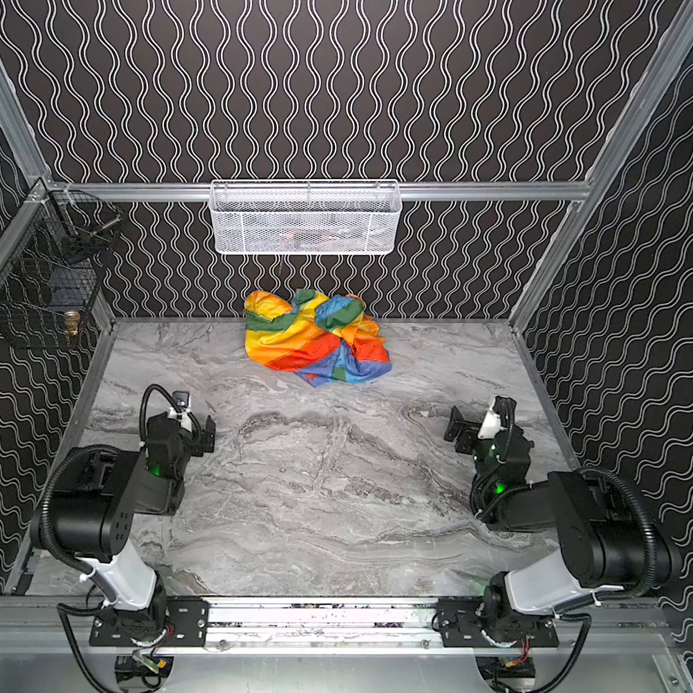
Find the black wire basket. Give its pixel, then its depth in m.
(39, 296), 0.941 m
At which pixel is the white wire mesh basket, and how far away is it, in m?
(302, 219), 0.616 m
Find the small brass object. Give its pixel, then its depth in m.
(72, 317), 0.829 m
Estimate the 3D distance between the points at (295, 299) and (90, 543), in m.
0.855
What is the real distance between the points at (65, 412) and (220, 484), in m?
0.444
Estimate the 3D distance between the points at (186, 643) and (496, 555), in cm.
59.4
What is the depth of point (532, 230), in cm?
104.2
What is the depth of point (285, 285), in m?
1.176
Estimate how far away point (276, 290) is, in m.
1.196
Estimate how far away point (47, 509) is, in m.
0.461
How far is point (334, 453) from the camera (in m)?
0.970
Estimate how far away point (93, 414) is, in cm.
103.1
